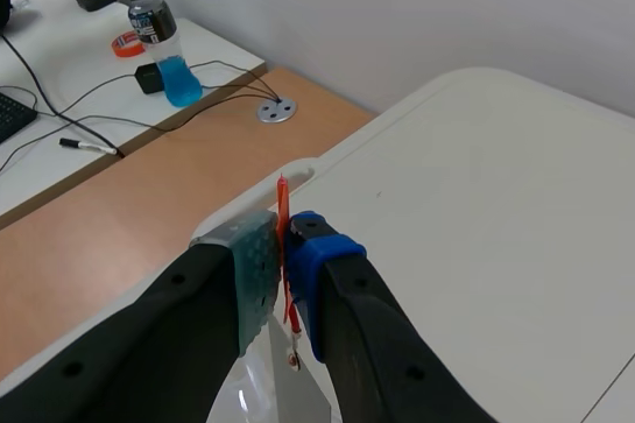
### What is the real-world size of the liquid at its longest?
My estimate is 9.2 centimeters.

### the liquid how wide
6.0 centimeters wide.

